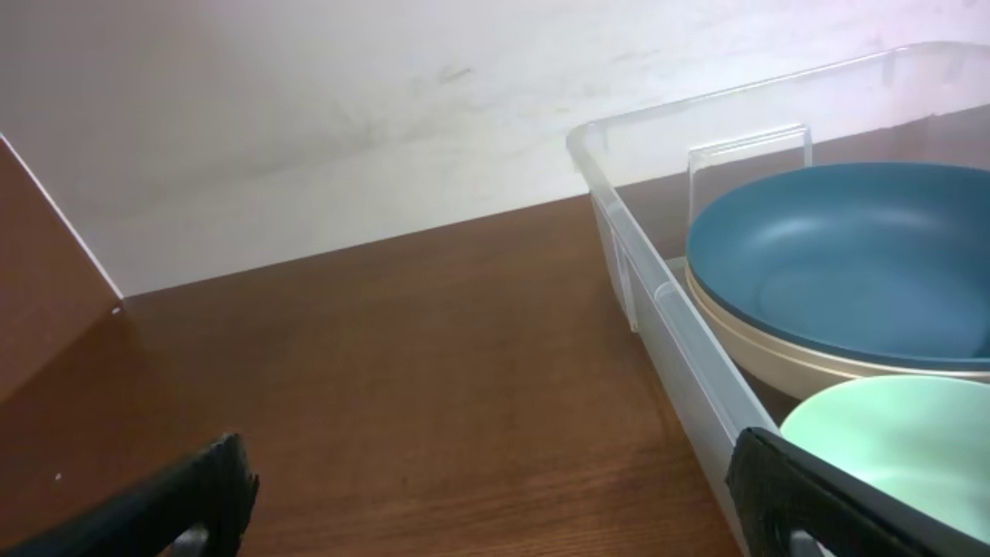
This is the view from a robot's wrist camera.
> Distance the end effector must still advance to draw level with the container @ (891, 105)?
0.323 metres.
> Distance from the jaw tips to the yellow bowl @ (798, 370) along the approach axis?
0.127 metres.
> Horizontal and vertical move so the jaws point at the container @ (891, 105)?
Right: 0.297 metres; up: 0.025 metres.
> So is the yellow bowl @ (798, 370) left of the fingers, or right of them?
Right.
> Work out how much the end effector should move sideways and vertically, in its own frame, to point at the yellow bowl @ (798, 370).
Right: 0.147 metres; down: 0.074 metres.
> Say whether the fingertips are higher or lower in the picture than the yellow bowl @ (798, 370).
Lower.
